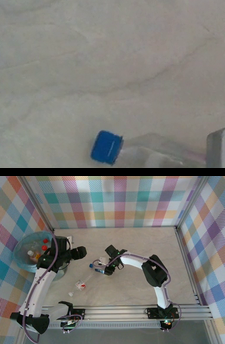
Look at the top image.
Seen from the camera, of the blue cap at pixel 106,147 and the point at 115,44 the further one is the point at 115,44.
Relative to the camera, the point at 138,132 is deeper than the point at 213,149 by 5.2 inches.
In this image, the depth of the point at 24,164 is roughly 14.0 inches.
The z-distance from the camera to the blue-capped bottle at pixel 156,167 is 14.1 inches.
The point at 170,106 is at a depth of 15.8 inches.
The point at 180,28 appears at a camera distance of 17.1 inches.
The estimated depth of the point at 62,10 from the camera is 16.1 inches.
